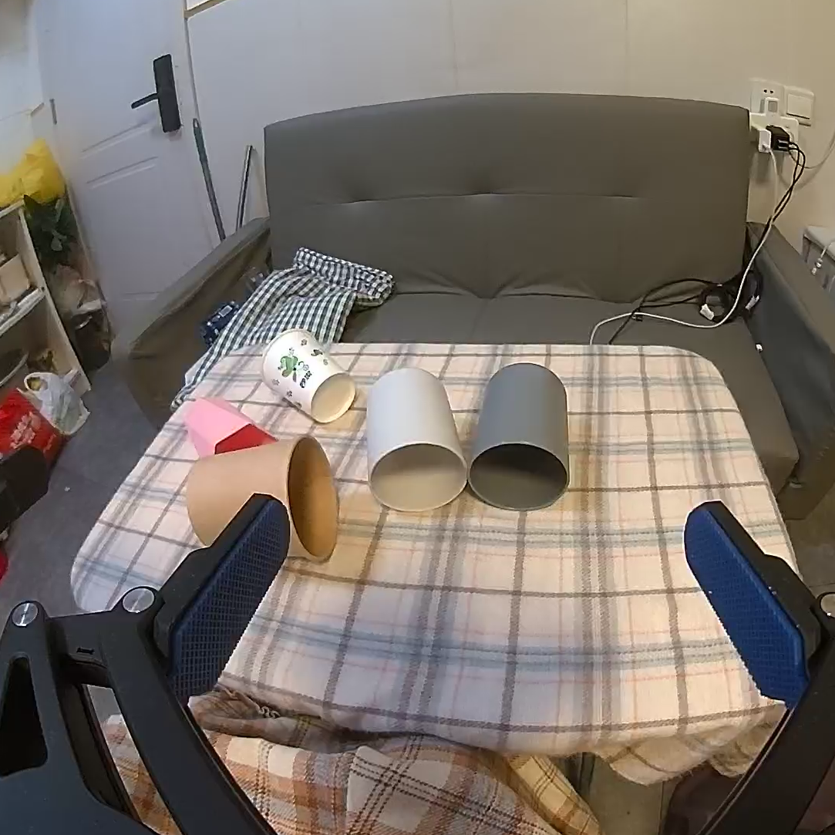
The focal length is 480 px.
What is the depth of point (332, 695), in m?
0.215
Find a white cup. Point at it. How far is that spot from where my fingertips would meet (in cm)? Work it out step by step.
Where the fingertips would meet: at (492, 494), depth ≈ 12.9 cm
White cup: at (413, 439), depth ≈ 30.4 cm
Ahead = object depth − fingertip depth = 30.4 − 12.9 = 17.5 cm
Right of the fingertips ≈ -5.0 cm
Down from the fingertips ≈ 1.3 cm
Straight-line distance = √(ahead² + right² + down²) = √(17.5² + (-5.0)² + 1.3²) = 18.2 cm
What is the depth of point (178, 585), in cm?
6.6
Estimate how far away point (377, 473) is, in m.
0.326
